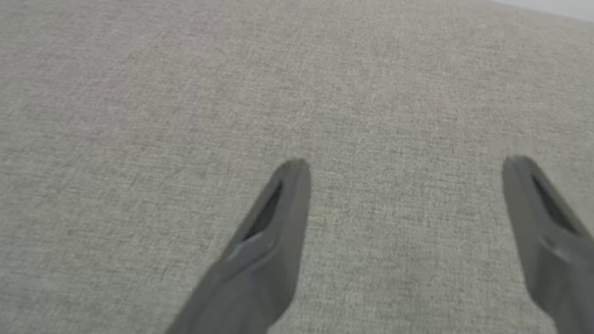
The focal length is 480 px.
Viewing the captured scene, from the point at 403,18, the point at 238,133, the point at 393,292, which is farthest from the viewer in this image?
the point at 403,18

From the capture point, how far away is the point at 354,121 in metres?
0.224

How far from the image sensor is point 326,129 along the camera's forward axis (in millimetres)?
221

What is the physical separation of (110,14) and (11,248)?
0.159 metres

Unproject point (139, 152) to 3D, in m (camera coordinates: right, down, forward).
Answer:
(-0.062, -0.007, 0.213)

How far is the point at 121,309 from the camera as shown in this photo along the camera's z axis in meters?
0.169

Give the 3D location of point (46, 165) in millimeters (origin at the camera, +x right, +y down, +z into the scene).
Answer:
(-94, -2, 211)

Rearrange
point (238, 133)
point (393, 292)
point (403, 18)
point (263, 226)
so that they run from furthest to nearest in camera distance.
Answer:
1. point (403, 18)
2. point (238, 133)
3. point (393, 292)
4. point (263, 226)

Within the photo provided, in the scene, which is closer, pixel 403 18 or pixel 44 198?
pixel 44 198

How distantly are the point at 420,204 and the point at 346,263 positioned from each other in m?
0.039

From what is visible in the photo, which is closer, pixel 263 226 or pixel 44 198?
pixel 263 226

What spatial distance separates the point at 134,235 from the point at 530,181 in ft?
0.462

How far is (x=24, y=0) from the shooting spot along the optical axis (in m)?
0.311

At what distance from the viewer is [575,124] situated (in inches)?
8.78

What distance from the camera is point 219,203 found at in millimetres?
195

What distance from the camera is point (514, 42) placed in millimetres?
288

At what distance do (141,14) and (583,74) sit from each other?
26.4 centimetres

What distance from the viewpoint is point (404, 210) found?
189mm

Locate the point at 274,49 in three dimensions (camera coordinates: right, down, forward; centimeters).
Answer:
(-1.2, -6.4, 26.9)

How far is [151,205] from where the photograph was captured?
7.68 inches

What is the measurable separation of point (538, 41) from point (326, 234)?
0.691ft

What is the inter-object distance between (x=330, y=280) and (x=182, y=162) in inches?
3.12

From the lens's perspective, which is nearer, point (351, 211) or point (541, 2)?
point (351, 211)
